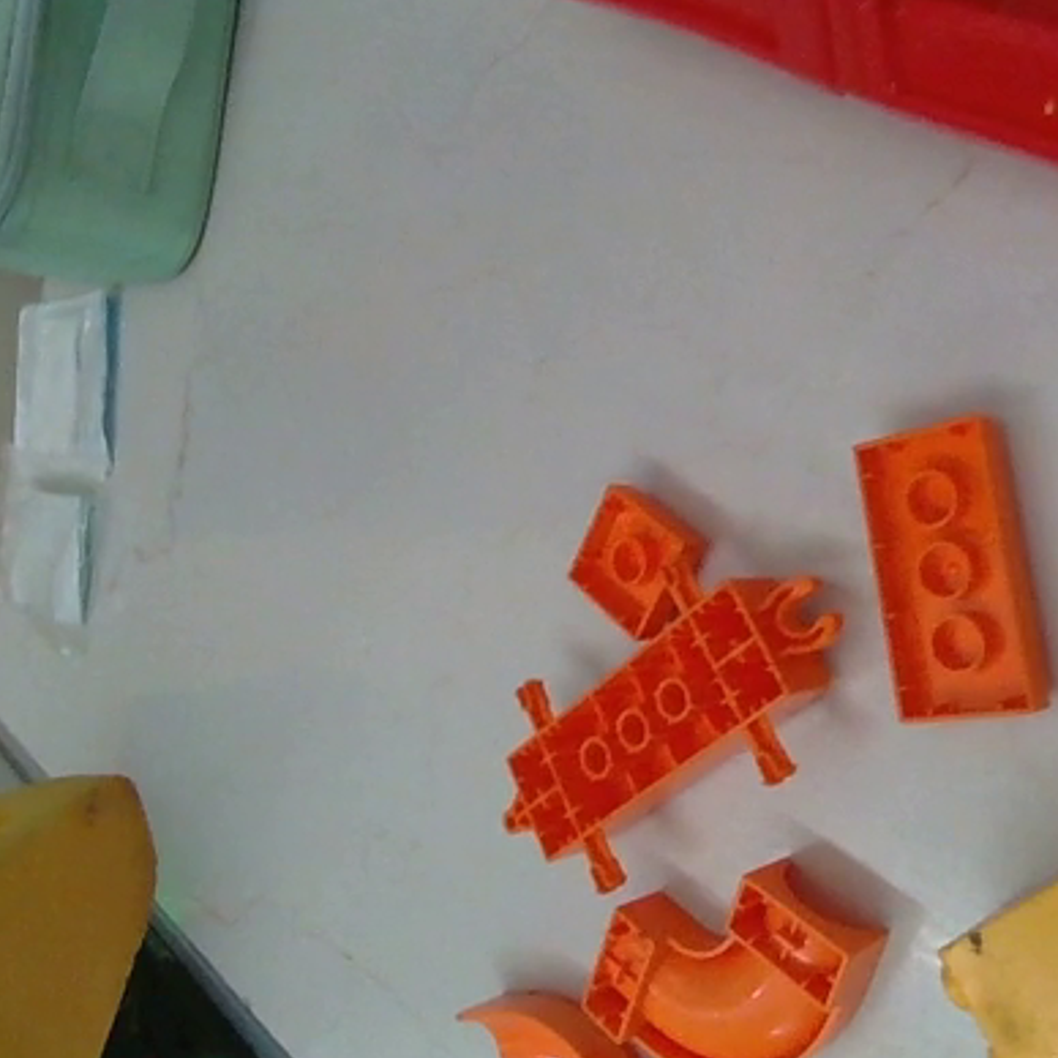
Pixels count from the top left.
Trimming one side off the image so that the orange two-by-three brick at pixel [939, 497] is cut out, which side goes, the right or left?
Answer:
Right.
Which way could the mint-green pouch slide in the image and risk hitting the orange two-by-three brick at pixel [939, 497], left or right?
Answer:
Right.
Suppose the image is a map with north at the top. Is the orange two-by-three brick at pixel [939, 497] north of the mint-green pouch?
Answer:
No.
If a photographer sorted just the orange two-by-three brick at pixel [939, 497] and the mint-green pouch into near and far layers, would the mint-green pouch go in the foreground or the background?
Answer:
The background.
